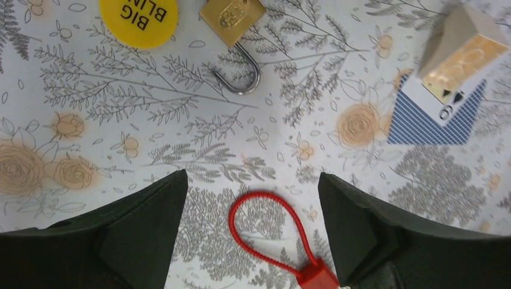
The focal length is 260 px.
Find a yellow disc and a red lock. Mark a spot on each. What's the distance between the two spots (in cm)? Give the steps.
Yellow disc: at (141, 20), depth ≈ 17.5 cm
Red lock: at (316, 277), depth ≈ 25.3 cm
Offset across the image ≈ 25.4 cm
Depth offset = 25.3 - 17.5 = 7.8 cm
Distance = sqrt(offset across the image^2 + depth offset^2) = sqrt(25.4^2 + 7.8^2) = 26.6 cm
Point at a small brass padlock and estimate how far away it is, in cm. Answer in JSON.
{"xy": [231, 15], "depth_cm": 17.7}
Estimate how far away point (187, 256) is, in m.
0.24
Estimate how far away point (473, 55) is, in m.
0.19
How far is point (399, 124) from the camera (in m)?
0.23
